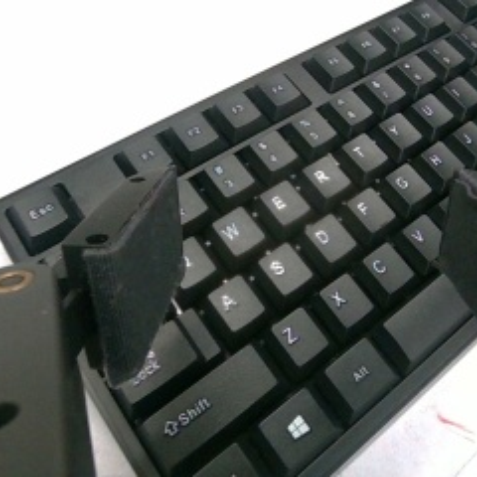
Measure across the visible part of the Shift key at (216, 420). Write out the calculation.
True size ≈ 1.8 cm
Opposite edges: (191, 386), (230, 439)
Size in the image = √((230 − 191)² + (439 − 386)²) = 66 px
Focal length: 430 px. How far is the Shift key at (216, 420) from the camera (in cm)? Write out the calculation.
Distance from the camera = focal length × true size / size in the image = 430 × 1.8 / 66 = 11.7 cm
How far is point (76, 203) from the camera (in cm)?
14.0
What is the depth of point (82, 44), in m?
0.19
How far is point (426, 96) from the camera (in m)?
0.18
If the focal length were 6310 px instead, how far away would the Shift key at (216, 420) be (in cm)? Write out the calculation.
Distance from the camera = focal length × true size / size in the image = 6310 × 1.8 / 66 = 172.1 cm
